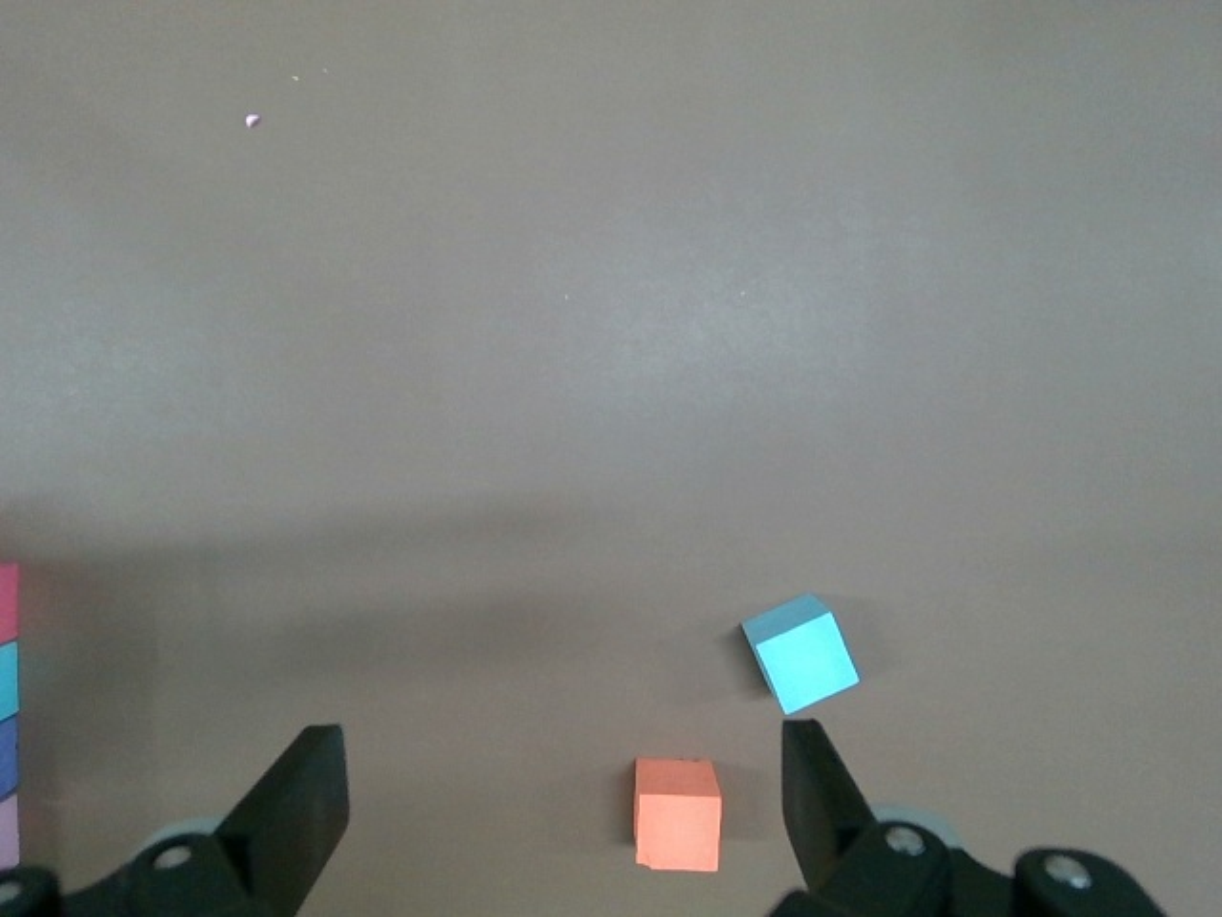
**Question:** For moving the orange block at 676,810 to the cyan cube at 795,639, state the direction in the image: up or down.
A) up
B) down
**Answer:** A

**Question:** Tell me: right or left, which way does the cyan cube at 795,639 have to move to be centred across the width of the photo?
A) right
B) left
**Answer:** B

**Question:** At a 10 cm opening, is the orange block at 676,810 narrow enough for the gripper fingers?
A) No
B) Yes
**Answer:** B

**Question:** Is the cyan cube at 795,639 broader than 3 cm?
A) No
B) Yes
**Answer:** B

